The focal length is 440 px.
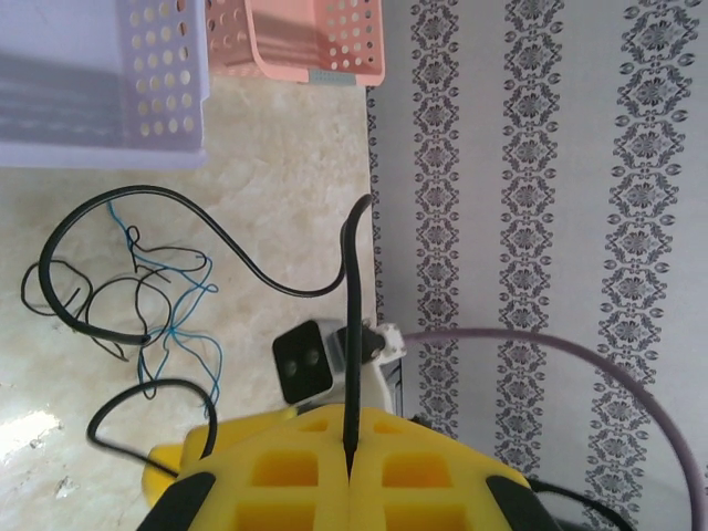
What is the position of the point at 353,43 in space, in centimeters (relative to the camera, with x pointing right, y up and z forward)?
(0.8, 24.9, 47.9)

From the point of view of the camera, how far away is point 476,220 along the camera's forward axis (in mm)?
647

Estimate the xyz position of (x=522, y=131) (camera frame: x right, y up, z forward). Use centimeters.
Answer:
(23.8, 18.7, 58.6)

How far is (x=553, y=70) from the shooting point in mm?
549

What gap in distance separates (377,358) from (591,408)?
0.525 meters

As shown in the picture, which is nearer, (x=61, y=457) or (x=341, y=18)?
(x=61, y=457)

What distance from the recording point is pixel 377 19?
0.459 meters

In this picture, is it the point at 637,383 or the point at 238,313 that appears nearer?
the point at 238,313

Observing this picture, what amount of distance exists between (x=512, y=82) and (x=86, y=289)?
55.6 cm

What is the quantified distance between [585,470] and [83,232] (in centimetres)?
72.8

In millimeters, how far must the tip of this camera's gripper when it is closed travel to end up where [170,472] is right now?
107

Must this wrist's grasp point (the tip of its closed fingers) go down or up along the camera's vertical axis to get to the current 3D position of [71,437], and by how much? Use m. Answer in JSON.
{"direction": "down", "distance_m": 0.085}

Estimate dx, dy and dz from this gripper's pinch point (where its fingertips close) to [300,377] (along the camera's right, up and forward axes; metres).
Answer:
(-0.027, -0.027, 0.150)

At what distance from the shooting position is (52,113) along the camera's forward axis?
27.7 cm

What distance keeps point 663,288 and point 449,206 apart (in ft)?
0.970

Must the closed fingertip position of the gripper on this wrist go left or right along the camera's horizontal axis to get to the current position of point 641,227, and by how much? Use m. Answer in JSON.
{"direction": "right", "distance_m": 0.368}

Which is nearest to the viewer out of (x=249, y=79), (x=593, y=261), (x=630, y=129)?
(x=249, y=79)

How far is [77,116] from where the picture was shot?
0.949 feet

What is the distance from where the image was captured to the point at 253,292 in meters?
0.449

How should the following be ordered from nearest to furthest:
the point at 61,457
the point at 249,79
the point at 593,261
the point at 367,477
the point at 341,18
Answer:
the point at 367,477 → the point at 61,457 → the point at 249,79 → the point at 341,18 → the point at 593,261

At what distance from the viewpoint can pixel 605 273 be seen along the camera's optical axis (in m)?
0.573

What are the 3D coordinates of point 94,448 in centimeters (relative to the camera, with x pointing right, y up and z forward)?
(-18.7, -13.3, 31.9)

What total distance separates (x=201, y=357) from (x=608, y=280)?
516mm

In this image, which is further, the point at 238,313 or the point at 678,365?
the point at 678,365

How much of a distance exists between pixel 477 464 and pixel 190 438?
0.116m

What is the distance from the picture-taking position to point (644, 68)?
50.0 cm

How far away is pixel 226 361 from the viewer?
42.4 cm
